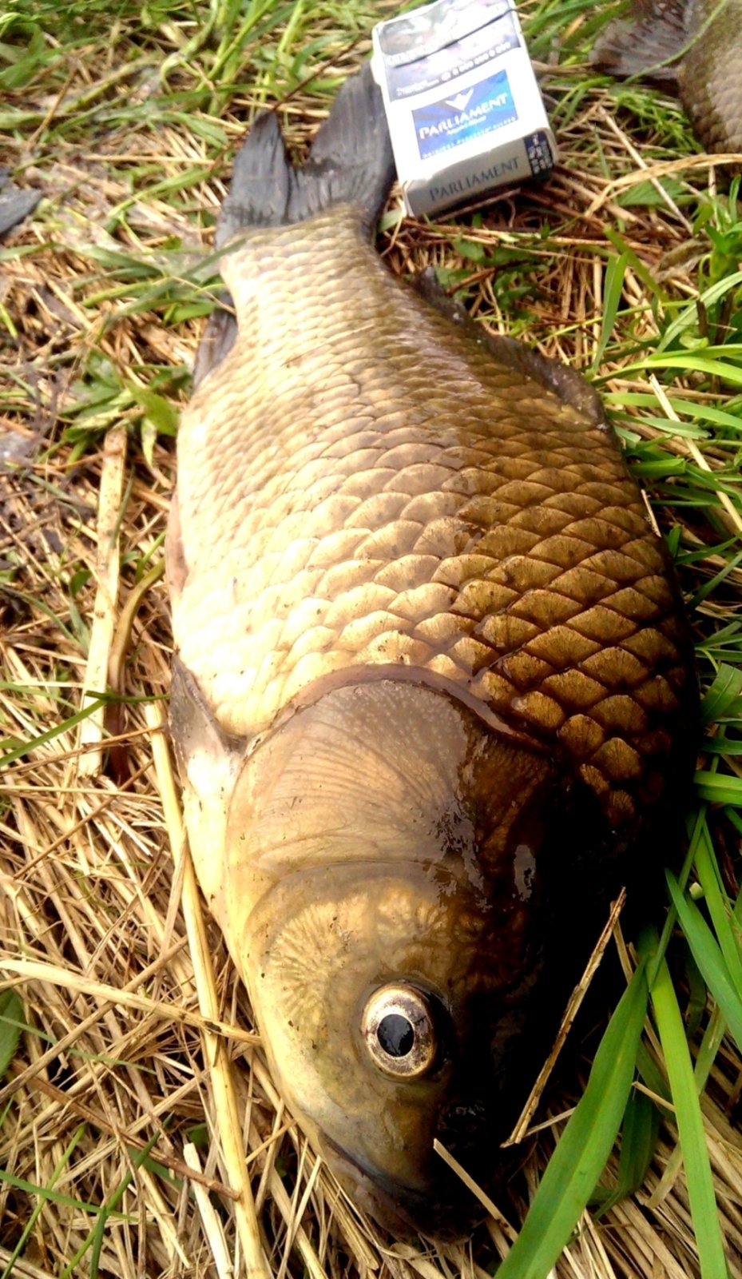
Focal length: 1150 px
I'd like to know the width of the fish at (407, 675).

My estimate is 13.4 centimeters.

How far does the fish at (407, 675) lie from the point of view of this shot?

The depth is 28.7 centimeters.

